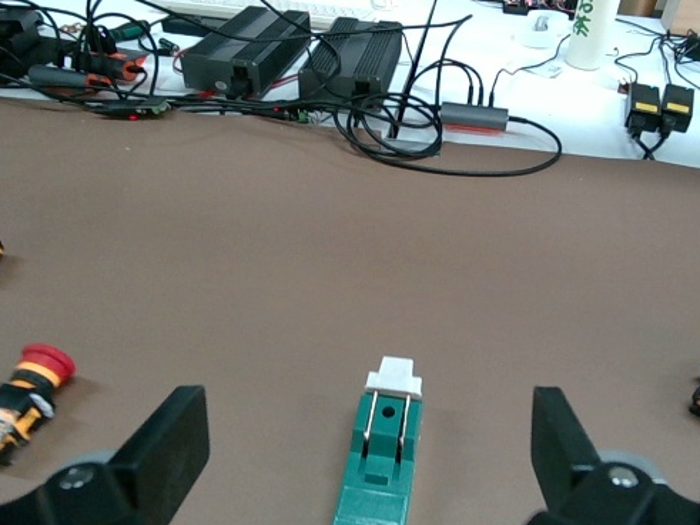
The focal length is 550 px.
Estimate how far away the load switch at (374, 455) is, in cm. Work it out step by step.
Physical span ≈ 4.3 cm
Edge pixels: (349, 452), (415, 462)
Span in the image = sqrt((415 - 349)^2 + (462 - 452)^2) = 67 px
Distance = focal length * physical span / span in the image = 550 * 4.3 / 67 = 35.3 cm
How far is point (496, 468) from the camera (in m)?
0.387
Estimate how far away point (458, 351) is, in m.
0.467
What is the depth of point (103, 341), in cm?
45.1
